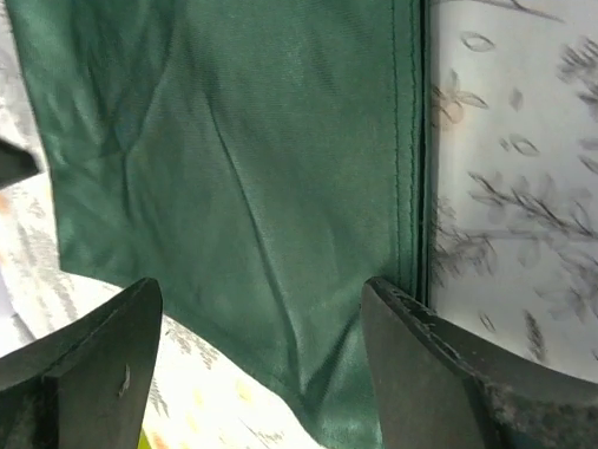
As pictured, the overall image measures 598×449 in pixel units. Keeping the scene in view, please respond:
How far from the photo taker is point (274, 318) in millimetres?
198

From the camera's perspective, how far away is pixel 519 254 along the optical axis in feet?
0.387

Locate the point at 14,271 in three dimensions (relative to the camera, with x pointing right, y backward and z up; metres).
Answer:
(-0.370, -0.637, -0.061)

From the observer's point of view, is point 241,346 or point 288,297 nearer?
point 288,297

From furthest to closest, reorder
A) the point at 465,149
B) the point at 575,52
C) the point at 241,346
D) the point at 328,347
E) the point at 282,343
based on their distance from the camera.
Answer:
the point at 241,346, the point at 282,343, the point at 328,347, the point at 465,149, the point at 575,52

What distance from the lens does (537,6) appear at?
9.8 centimetres

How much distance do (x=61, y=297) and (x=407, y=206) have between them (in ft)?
1.415

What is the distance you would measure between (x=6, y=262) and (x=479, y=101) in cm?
70.4

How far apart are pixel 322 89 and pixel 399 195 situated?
36mm

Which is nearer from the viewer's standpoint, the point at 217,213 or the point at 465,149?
the point at 465,149

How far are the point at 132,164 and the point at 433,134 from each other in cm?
16.0

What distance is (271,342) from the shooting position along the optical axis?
206 millimetres

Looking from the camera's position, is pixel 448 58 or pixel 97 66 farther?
pixel 97 66

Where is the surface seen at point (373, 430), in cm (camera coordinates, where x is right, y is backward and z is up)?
(2.5, -17.4, -7.0)

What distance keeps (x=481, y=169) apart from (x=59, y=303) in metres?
0.483

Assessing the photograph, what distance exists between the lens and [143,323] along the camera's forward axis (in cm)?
12.4

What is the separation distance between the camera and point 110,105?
23.6cm

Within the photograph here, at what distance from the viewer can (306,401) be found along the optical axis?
19.9 cm

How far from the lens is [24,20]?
0.263 metres

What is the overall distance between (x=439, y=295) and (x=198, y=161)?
108 mm

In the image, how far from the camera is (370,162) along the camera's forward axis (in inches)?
5.46

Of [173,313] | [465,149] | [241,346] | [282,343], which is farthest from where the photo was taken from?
[173,313]

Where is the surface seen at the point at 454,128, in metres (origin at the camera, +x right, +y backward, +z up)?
(0.035, -0.119, 0.022)
